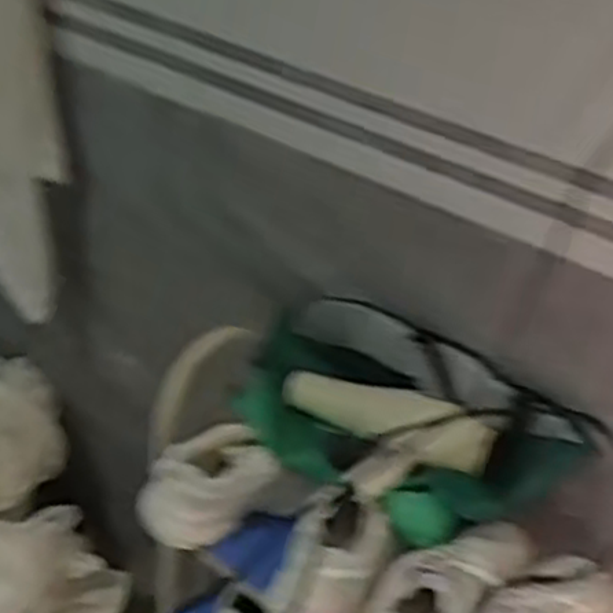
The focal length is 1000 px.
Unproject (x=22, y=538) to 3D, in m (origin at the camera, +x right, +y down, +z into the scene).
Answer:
(-0.416, 0.339, 1.436)

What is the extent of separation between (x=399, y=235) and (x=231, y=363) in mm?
275

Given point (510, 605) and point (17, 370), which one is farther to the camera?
point (17, 370)

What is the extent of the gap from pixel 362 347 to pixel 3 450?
67.2 centimetres

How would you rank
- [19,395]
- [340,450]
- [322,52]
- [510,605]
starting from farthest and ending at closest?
[19,395] → [322,52] → [340,450] → [510,605]

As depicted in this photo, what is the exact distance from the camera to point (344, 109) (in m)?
1.022

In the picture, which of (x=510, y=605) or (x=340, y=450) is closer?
(x=510, y=605)

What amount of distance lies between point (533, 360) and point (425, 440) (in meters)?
0.143

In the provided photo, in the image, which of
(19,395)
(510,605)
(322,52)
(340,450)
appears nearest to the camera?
(510,605)

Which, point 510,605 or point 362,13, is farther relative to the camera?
point 362,13

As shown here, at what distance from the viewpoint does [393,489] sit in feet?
3.439

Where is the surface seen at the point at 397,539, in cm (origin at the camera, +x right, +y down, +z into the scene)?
(9.5, 24.2, 102.9)

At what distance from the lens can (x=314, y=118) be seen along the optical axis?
1.053 meters

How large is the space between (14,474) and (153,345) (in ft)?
1.057

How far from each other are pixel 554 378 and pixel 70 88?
0.673 meters

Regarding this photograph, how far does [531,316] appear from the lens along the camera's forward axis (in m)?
1.035

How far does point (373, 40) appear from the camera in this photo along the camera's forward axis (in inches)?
44.49

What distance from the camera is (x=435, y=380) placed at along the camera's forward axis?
114.0cm

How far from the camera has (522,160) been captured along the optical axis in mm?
949

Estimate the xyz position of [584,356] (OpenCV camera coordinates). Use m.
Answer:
(0.283, 0.051, 1.022)

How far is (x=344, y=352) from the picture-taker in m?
1.159

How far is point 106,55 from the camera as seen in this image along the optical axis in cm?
116.7

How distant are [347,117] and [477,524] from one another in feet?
1.492
